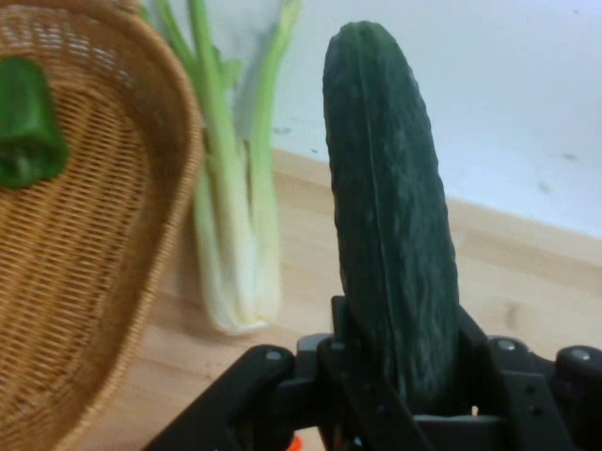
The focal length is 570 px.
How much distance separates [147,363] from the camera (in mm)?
393

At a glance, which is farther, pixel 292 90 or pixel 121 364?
pixel 292 90

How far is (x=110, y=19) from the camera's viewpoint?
408 millimetres

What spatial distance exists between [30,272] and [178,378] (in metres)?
0.129

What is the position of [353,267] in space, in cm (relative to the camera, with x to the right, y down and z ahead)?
(1.3, 1.1, 14.2)

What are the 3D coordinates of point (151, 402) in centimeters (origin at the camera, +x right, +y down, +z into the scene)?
(-10.1, 12.0, 38.6)

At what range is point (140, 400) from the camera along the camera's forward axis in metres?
0.386

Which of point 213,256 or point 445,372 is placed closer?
point 445,372

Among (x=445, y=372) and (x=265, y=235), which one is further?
(x=265, y=235)

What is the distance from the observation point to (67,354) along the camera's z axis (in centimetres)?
39.0

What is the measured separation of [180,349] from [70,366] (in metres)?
0.073

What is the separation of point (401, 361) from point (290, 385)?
26 mm

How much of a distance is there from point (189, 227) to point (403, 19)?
0.253 metres

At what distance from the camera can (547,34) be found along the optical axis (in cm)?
48.5

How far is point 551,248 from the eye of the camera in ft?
1.421

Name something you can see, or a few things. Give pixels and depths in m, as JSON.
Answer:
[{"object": "green pepper", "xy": [29, 122], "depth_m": 0.382}, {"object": "basket", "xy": [103, 282], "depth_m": 0.407}, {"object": "cucumber", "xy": [391, 206], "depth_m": 0.139}]

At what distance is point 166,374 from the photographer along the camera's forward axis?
0.393m

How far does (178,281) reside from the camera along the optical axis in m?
0.410
